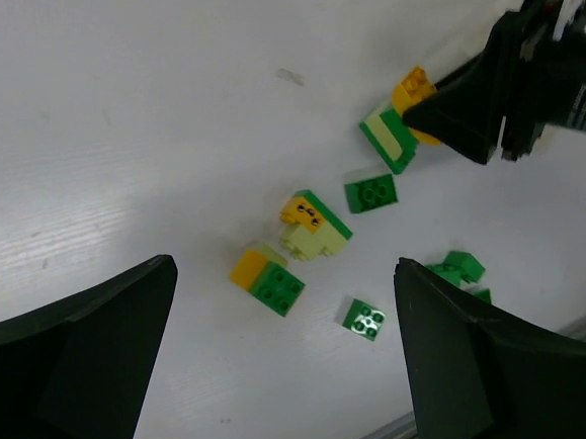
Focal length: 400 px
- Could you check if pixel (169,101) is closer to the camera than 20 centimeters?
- Nope.
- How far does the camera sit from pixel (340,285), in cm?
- 41.3 centimeters.
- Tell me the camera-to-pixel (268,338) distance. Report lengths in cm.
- 38.5 centimeters.
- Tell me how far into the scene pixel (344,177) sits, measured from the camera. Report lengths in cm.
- 41.5 centimeters.
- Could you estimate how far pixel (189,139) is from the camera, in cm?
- 36.1 centimeters.
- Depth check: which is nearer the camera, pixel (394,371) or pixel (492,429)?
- Pixel (492,429).
